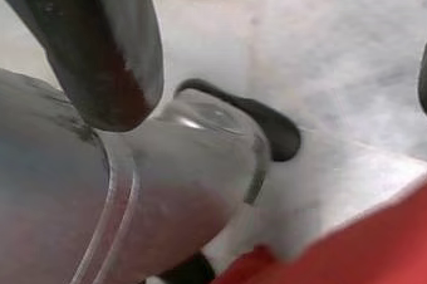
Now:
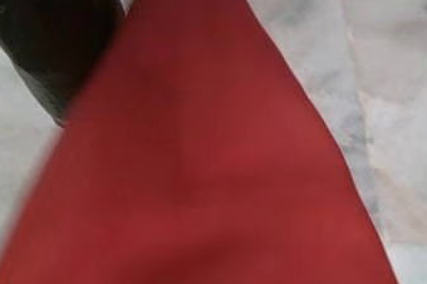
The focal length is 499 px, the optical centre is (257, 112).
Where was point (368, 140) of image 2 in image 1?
out of view
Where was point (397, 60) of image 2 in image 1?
out of view
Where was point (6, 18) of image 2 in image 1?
on the gripper
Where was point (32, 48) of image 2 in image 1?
on the gripper
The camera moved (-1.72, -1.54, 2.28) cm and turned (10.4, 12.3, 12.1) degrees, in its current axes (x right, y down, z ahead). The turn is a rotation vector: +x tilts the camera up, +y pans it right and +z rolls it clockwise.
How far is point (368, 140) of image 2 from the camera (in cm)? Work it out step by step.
Same point in image 1: out of view, so can't triangulate
Depth by eye ≈ 70.8 cm
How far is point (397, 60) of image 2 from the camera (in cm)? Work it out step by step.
Same point in image 1: out of view, so can't triangulate
Depth by eye ≈ 74.0 cm
